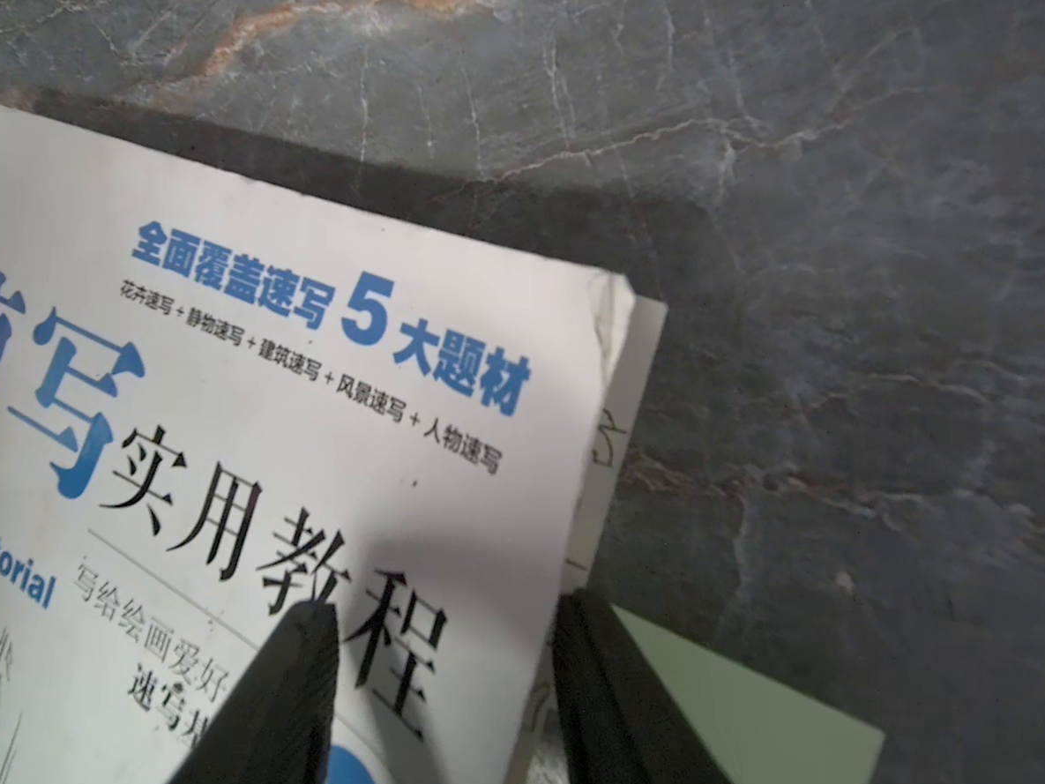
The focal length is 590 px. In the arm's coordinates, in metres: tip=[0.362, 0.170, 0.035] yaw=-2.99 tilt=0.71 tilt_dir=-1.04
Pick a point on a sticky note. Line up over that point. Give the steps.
Sticky note: at (757, 720)
Spot straight below the gripper: (453, 643)
Gap right in the picture ≈ 0.049 m
Gap up in the picture ≈ -0.013 m
Picture right, in the arm's axes = (cos(yaw), sin(yaw)) = (cos(-2.99), sin(-2.99)) = (-0.989, -0.151)
Picture up, in the arm's axes = (-sin(yaw), cos(yaw)) = (0.151, -0.989)
Move = gap right * picture right + gap up * picture up = 0.049 * (-0.989, -0.151) + (-0.013) * (0.151, -0.989) = (-0.050, 0.005) m
Goal = tip + move = (0.362, 0.170) + (-0.050, 0.005) = (0.312, 0.175) m
Length of the move = sqrt((-0.050)^2 + 0.005^2) = 0.050 m
Lined up already (within 0.02 m)? 0.050 >= 0.02, so no
